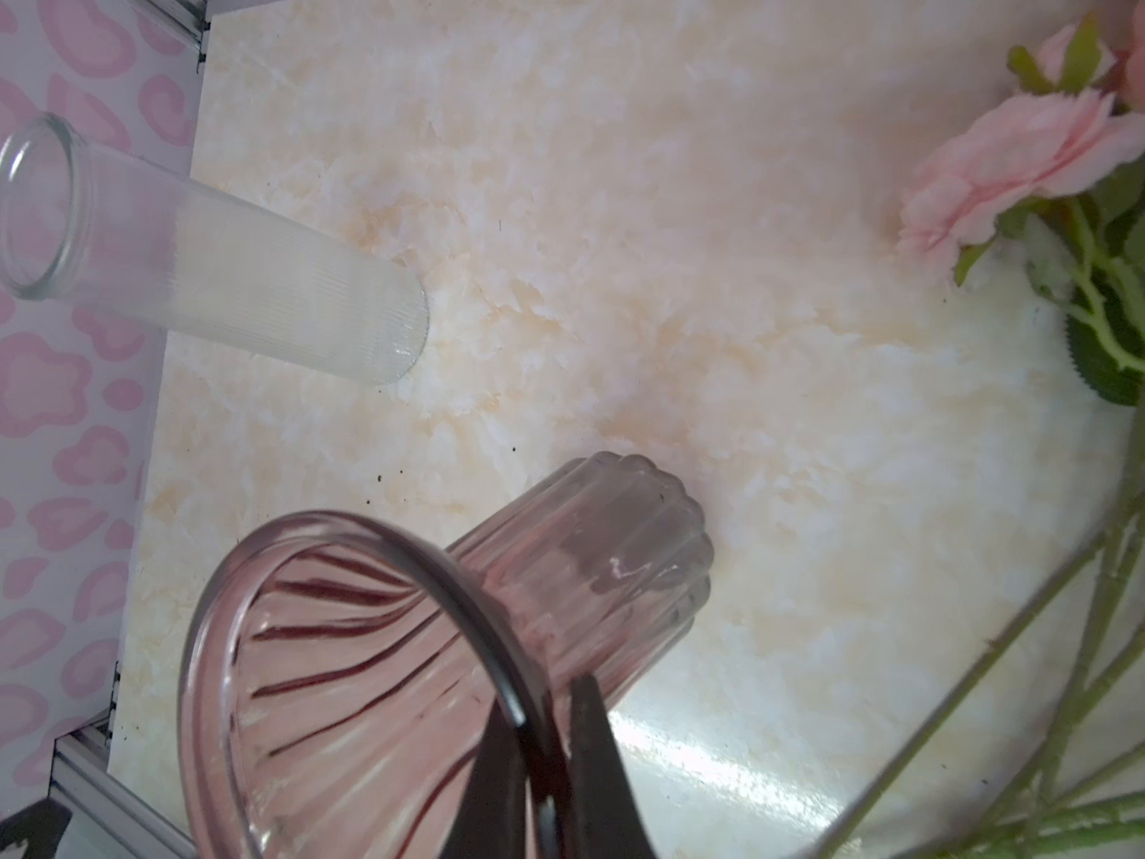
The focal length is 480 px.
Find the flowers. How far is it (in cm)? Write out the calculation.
Pixel: (1018, 163)
Edges: (986, 113), (1035, 196)
Apparent size = sqrt((1035 - 986)^2 + (196 - 113)^2) = 96 px
Physical size: about 3.7 cm
Depth = focal length * physical size / apparent size = 480 * 3.7 / 96 = 18.5 cm
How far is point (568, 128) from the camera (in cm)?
31.5
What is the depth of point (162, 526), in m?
0.459
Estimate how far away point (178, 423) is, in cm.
45.5
